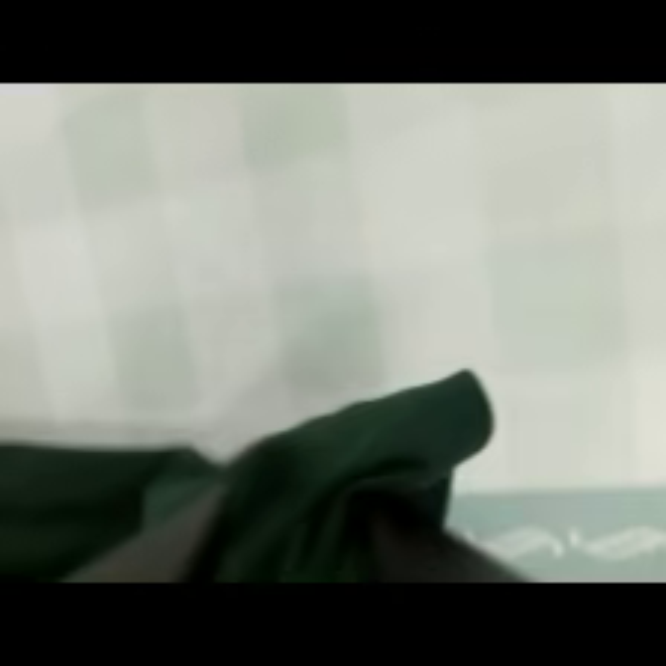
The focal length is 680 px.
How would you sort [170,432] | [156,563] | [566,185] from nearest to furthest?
[156,563]
[566,185]
[170,432]

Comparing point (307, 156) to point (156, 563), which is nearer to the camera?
point (156, 563)

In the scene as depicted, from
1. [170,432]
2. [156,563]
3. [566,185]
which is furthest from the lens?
[170,432]

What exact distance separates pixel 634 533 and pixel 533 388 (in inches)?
2.26

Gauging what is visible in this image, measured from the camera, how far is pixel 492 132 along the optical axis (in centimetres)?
21.9

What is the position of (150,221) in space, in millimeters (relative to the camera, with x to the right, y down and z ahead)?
(-57, -61, 278)

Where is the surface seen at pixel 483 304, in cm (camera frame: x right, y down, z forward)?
(6.6, -2.2, 23.1)

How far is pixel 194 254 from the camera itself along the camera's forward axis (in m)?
0.27

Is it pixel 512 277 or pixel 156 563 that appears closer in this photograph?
pixel 156 563

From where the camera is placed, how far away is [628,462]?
222mm

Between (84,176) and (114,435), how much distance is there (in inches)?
4.47

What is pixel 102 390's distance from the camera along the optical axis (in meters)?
0.31

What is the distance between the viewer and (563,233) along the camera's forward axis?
217 mm

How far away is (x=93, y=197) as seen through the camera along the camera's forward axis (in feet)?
0.94

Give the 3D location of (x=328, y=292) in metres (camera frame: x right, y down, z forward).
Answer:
(0.015, -0.029, 0.253)

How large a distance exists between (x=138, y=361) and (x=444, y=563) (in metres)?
0.19

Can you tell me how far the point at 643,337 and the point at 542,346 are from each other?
0.097 feet

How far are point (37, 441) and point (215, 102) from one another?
179 millimetres

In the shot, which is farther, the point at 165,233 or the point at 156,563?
the point at 165,233

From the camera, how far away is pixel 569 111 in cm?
20.9

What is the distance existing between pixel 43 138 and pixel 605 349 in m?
0.23

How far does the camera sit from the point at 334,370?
0.849 feet

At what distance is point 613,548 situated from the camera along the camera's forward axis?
0.752 ft
